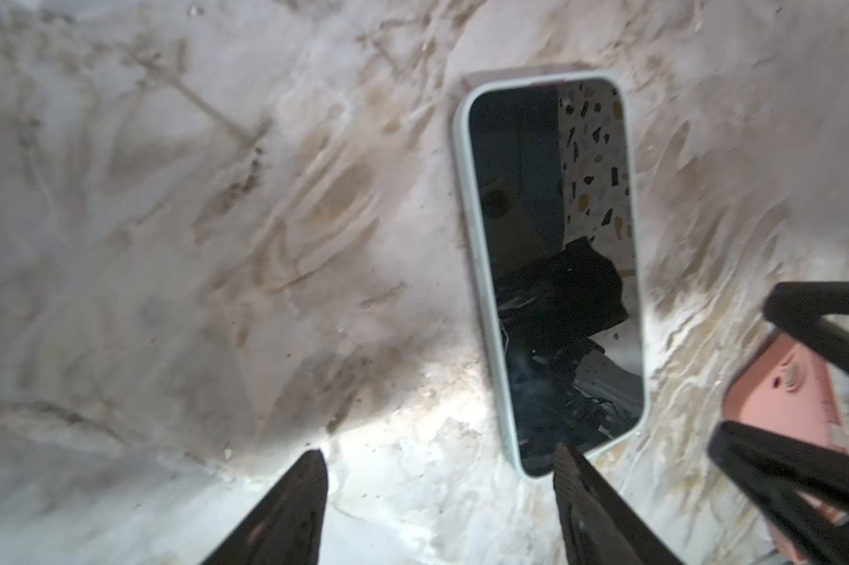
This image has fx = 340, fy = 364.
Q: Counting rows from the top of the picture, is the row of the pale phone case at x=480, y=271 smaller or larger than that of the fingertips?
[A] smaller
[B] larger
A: [A]
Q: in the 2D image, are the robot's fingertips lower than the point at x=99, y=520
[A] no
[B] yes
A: [A]
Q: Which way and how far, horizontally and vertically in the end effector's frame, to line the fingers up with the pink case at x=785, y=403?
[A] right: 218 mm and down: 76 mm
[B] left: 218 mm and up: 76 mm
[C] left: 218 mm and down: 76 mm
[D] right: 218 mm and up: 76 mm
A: [A]
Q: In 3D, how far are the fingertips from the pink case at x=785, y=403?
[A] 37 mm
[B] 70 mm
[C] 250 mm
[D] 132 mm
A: [C]
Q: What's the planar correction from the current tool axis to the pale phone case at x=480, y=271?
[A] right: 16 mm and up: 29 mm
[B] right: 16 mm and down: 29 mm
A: [A]
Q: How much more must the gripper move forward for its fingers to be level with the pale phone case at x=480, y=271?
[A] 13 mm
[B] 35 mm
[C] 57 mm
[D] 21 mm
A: [C]
